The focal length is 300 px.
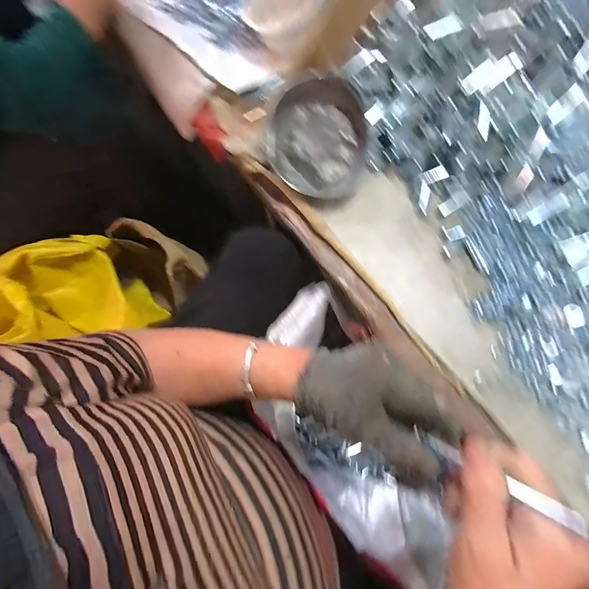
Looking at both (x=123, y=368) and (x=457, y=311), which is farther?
(x=457, y=311)

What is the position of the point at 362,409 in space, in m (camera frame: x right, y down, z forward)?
(0.052, 0.088, 0.232)

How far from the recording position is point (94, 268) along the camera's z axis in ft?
1.905

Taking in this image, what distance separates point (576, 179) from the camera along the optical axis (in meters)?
0.355

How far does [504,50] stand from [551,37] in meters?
0.042

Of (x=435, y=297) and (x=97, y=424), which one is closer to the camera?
(x=97, y=424)

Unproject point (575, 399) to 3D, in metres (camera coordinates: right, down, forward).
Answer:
(0.299, 0.112, 0.323)

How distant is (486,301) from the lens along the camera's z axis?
364mm

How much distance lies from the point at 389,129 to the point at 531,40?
6.48 inches

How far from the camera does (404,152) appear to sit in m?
0.408

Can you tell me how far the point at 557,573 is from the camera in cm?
16.5

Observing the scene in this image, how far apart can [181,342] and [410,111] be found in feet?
1.318

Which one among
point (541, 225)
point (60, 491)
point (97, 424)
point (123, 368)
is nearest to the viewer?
point (60, 491)

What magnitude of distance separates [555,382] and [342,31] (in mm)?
521

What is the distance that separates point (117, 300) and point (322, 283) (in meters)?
0.469

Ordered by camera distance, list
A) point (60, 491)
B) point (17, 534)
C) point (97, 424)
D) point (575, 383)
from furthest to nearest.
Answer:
point (575, 383) > point (97, 424) > point (60, 491) > point (17, 534)

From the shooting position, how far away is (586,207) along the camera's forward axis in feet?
1.163

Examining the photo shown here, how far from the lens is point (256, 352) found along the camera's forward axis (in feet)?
0.994

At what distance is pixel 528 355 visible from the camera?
1.123 feet

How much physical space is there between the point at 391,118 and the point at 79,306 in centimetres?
64.3

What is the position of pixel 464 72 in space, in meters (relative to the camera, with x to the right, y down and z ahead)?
(0.202, -0.265, 0.362)

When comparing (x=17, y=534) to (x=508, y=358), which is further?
(x=508, y=358)

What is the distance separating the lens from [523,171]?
364 millimetres
